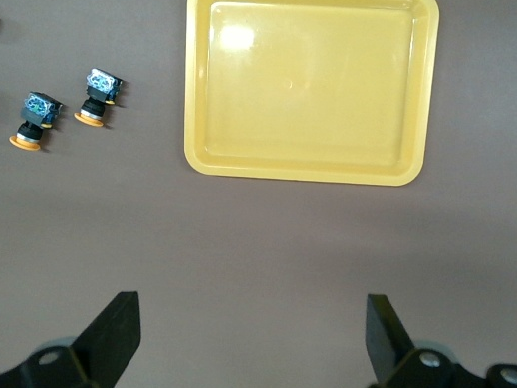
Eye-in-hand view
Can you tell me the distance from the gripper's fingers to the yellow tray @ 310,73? It measures 43.2 cm.
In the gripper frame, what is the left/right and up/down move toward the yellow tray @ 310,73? Go 5.4 cm to the right and 14.0 cm up.
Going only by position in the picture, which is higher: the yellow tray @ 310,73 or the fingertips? In the picture, the yellow tray @ 310,73 appears higher than the fingertips.
